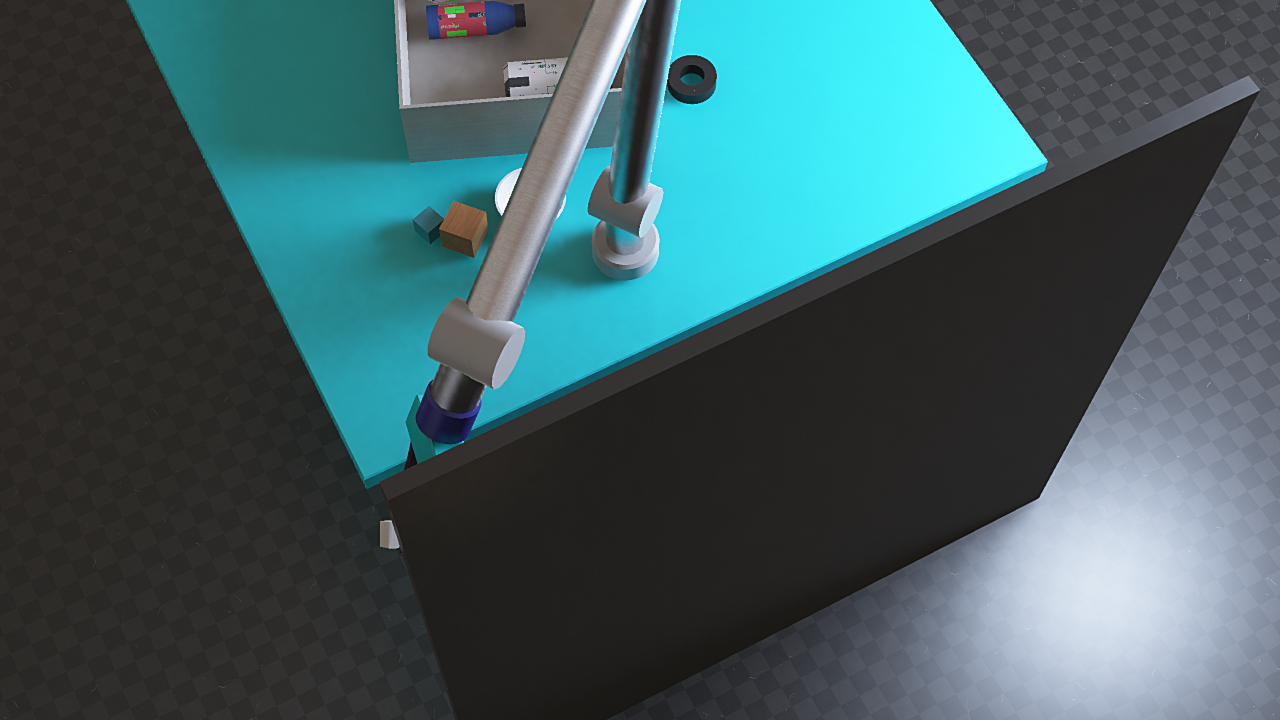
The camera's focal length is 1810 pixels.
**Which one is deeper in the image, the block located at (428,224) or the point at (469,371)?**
block located at (428,224)

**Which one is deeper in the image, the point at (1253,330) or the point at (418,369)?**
point at (1253,330)

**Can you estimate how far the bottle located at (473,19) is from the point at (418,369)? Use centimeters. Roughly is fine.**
48

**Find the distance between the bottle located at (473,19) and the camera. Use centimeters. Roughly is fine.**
232

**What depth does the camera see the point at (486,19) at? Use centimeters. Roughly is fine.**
232

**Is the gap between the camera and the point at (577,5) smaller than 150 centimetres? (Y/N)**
N

